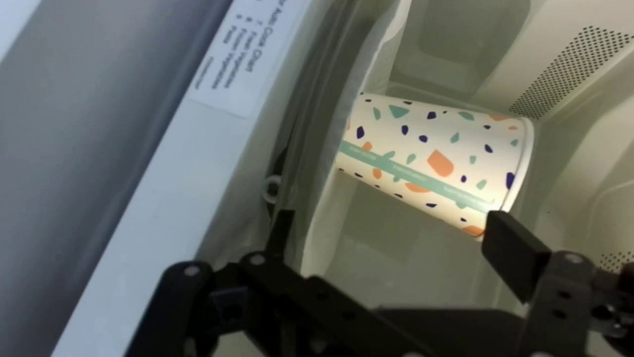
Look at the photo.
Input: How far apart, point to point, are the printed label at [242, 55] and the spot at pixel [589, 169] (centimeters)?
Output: 30.9
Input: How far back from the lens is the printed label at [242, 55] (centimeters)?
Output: 13.4
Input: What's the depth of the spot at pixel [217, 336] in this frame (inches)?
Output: 4.4
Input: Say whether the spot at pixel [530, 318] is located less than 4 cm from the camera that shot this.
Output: No.
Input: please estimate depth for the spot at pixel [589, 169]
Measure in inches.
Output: 12.0
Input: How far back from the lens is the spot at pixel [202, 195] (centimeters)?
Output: 12.1
